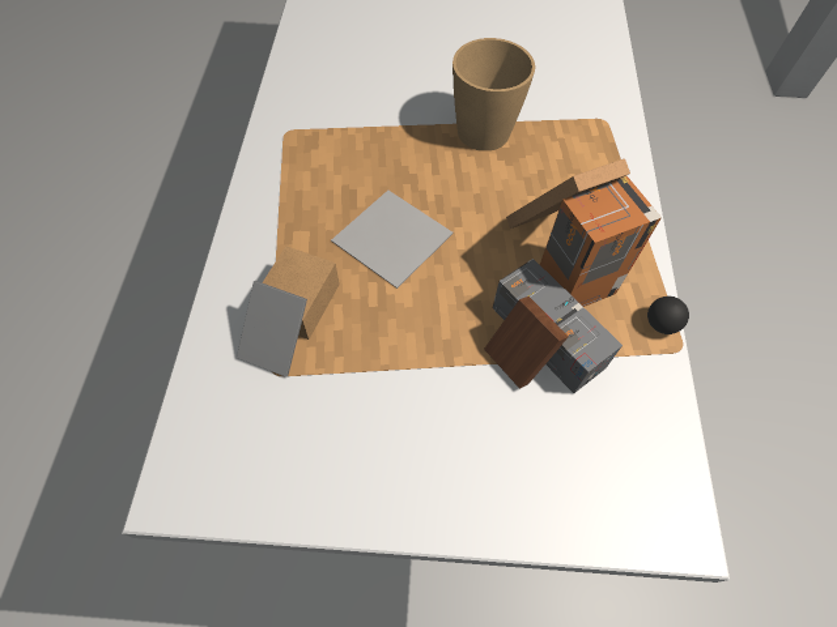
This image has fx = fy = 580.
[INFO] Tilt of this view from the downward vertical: 30 degrees
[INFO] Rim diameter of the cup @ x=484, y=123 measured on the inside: 88mm
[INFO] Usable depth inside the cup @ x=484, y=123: 101mm
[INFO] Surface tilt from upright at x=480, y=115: 8 degrees
